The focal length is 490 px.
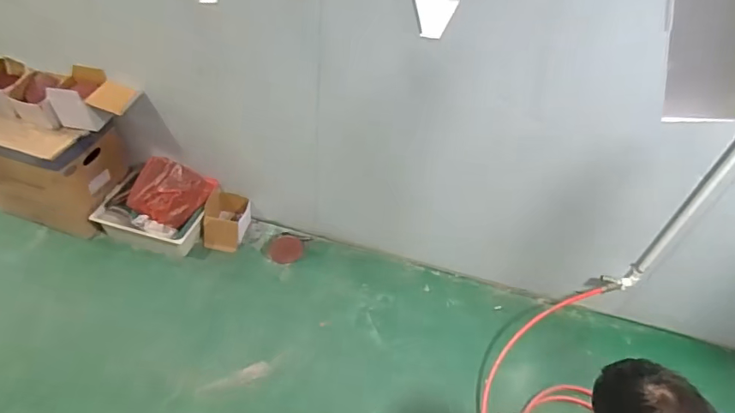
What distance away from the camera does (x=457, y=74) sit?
156.2 cm

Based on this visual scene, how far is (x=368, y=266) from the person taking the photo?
1.748 metres

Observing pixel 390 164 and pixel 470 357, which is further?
pixel 390 164

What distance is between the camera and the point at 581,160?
150.0 centimetres

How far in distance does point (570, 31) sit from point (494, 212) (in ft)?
2.057

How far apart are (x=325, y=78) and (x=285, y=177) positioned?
42.5 cm

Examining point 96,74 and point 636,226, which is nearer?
point 636,226

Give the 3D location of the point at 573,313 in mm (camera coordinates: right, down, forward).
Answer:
(711, 368, 1676)

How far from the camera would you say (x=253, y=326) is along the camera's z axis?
5.145 ft

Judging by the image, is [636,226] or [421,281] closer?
[636,226]

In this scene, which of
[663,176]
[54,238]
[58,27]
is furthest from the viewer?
[54,238]

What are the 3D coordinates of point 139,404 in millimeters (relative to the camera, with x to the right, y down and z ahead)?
(-649, 562, 1380)

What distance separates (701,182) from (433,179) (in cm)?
78.5

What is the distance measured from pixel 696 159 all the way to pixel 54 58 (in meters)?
1.951

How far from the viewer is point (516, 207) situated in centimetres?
166.5

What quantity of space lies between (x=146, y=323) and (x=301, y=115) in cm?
86.3

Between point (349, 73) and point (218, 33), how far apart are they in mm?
466

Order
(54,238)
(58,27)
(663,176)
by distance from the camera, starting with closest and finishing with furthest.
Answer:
(663,176)
(58,27)
(54,238)

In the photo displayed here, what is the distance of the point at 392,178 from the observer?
5.746 feet

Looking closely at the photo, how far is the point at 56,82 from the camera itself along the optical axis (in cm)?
158.7

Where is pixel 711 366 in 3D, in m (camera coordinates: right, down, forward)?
(1.145, 0.532, 1.616)

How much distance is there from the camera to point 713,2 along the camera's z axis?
50.5 cm

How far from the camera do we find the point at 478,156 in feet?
5.446
